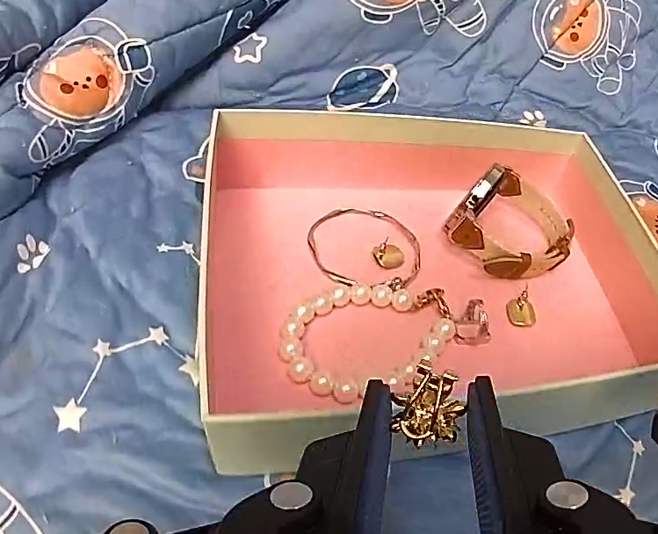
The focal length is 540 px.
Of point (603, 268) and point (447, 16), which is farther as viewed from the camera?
point (447, 16)

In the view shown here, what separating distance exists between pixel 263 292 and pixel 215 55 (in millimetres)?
162

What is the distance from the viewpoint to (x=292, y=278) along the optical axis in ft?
0.786

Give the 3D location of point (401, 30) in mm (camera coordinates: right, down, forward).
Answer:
(42, -151, 318)

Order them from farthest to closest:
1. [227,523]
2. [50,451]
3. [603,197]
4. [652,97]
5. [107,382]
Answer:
[652,97] → [603,197] → [107,382] → [50,451] → [227,523]

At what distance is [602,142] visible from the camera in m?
0.344

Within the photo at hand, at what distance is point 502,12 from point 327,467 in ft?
1.087

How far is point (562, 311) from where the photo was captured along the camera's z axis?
24.5 centimetres

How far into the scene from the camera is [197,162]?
0.276 m

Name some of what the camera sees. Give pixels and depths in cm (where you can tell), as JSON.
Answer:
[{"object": "pearl bracelet", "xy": [336, 341]}, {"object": "small gold spiky ornament", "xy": [426, 413], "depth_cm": 12.5}, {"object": "thin bangle", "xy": [360, 241]}, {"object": "box", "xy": [292, 437]}, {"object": "tan-strapped watch", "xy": [507, 235]}]

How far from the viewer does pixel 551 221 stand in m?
0.268

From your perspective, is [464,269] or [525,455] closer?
[525,455]

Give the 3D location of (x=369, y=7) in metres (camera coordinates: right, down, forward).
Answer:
(0.020, -0.157, 0.300)

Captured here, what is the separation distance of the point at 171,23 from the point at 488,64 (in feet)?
0.695

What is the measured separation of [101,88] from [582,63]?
1.061 ft

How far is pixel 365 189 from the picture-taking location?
0.923 ft

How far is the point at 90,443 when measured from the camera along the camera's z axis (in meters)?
0.172

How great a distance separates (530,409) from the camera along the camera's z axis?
172 millimetres
